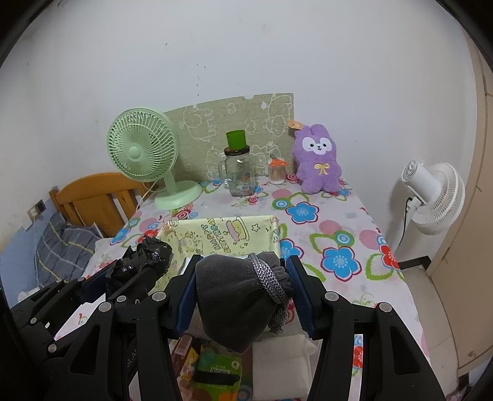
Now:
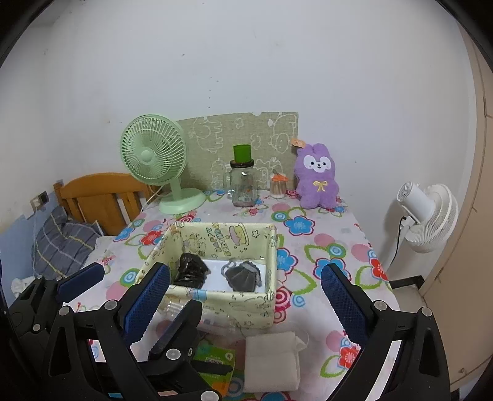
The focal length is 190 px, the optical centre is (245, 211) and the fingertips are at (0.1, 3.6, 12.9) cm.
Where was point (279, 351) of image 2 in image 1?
[288, 356]
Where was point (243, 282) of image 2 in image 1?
[245, 281]
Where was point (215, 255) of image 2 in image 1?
[214, 253]
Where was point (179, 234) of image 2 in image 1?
[174, 233]
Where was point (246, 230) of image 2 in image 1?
[244, 224]
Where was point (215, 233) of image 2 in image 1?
[211, 229]
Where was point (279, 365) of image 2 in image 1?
[289, 370]
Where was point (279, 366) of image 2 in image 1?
[290, 372]
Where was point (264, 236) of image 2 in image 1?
[265, 229]
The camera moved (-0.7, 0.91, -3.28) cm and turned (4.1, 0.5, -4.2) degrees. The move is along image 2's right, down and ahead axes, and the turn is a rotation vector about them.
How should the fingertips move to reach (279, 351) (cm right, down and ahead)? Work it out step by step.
In image 1: (288, 356)
Lens distortion: too large to triangulate
Estimated depth ~ 19.9 cm
Right of the camera ~ 4.5 cm
Down from the camera ~ 18.6 cm
Offset = (right, down, depth) - fingertips = (4.5, 18.6, 19.9) - (0.1, 3.6, 12.9) = (4.4, 15.0, 7.0) cm
Between the fingers? no
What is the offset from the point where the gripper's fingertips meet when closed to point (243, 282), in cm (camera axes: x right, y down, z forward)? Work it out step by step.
In image 1: (245, 281)
Lens distortion: small
With the camera's turn undone = (245, 281) rotated by (-4.1, -0.5, 4.2) degrees = (238, 297)
Parallax in y = 297 - 282 = 15 px
Pixels from centre = 297 - 211 = 86 px
Depth = (focal length * move down - pixels from centre * move ahead) / parallax = (190 * 0.91 - 86 * (-3.28)) / 15 = (172.9 - (-282.08)) / 15 = 454.98 / 15 = 30.3 cm
Right of the camera ~ -0.3 cm
Down from the camera ~ 11.9 cm
Offset = (right, down, depth) - fingertips = (-0.3, 11.9, 30.3) - (0.1, 3.6, 12.9) = (-0.4, 8.3, 17.4) cm
Between the fingers? no
